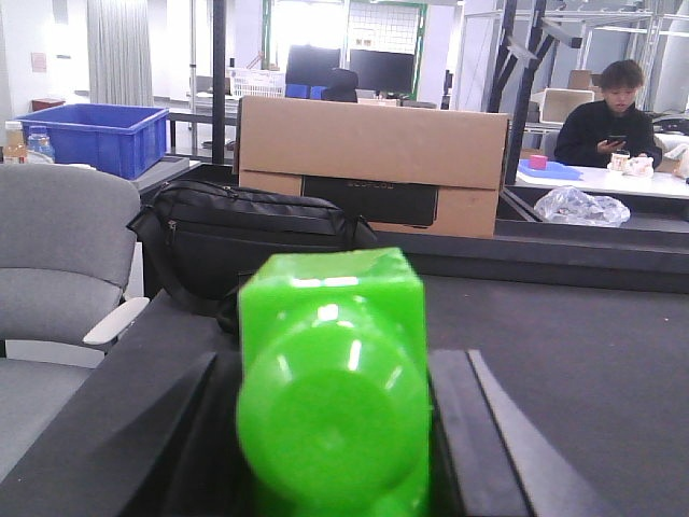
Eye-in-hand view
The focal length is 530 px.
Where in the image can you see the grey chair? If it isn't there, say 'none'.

(55, 248)

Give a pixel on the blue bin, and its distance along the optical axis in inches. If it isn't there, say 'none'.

(92, 136), 56.2 inches

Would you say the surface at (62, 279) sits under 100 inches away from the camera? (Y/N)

Y

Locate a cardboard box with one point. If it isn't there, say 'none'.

(373, 157)

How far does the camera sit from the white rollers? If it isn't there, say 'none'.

none

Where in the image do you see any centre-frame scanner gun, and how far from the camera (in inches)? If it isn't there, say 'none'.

none

